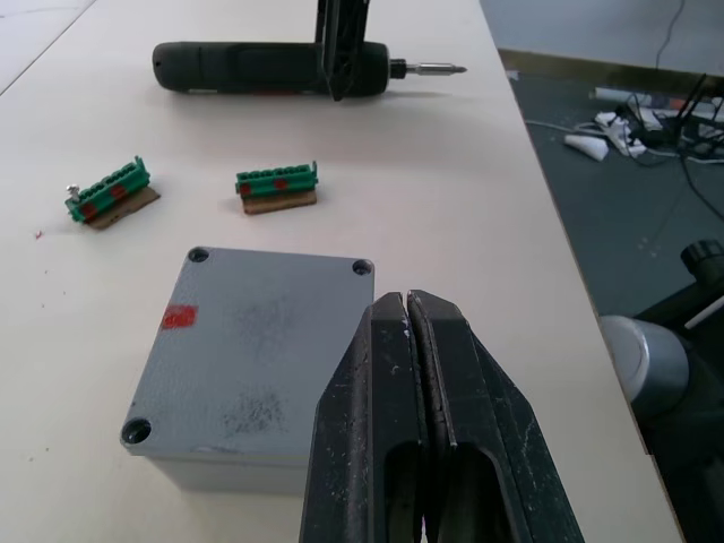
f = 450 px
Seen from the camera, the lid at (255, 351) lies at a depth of 5.3 inches.
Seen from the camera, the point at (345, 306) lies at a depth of 5.8 inches.
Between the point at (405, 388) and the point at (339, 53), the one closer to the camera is the point at (405, 388).
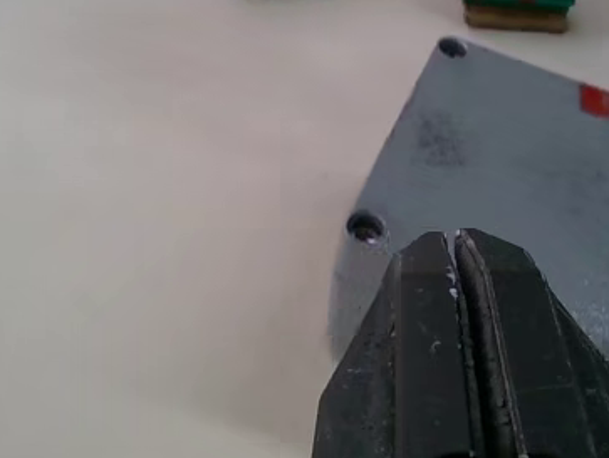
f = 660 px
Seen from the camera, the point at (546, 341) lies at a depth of 2.5 inches.
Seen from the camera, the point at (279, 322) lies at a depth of 6.6 inches.
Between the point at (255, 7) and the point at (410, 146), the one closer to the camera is the point at (410, 146).
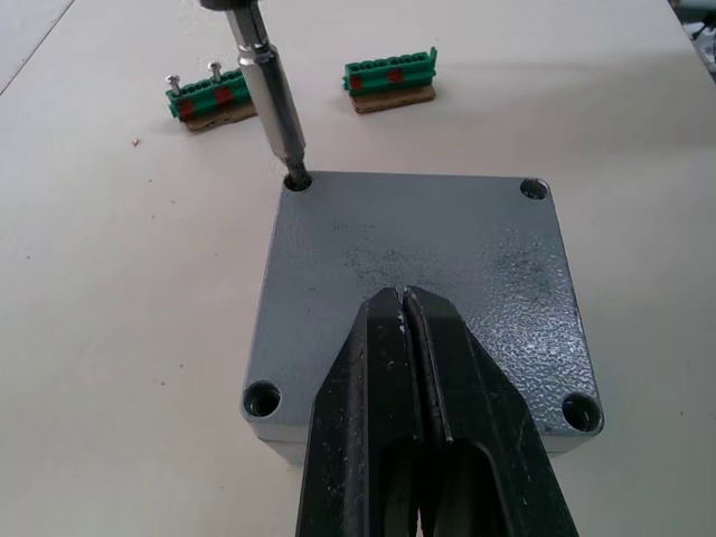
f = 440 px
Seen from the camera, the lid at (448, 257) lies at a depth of 4.2 inches.
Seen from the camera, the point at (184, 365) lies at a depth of 5.5 inches.
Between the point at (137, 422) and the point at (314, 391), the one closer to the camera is the point at (314, 391).
